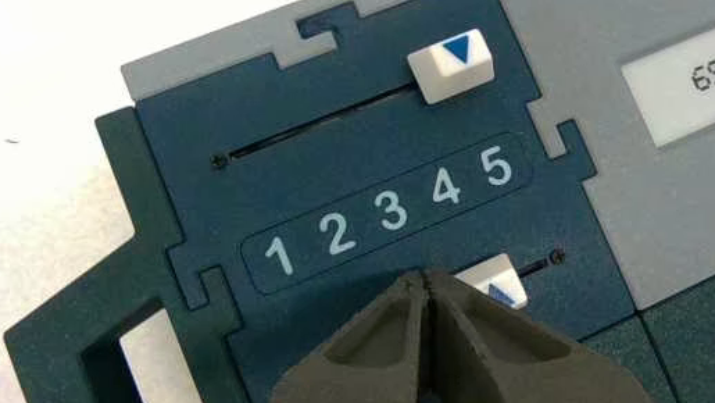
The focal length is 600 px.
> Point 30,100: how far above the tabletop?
0.000 meters
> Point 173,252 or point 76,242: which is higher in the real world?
Point 173,252
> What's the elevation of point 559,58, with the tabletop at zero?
0.086 meters
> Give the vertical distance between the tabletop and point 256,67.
0.087 meters
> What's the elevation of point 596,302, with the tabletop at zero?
0.087 meters
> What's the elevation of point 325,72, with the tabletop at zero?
0.087 meters
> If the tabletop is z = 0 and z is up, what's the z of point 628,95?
0.086 meters
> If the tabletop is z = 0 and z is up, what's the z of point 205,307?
0.087 meters
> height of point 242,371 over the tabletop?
0.088 meters
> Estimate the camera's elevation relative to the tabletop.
0.238 meters
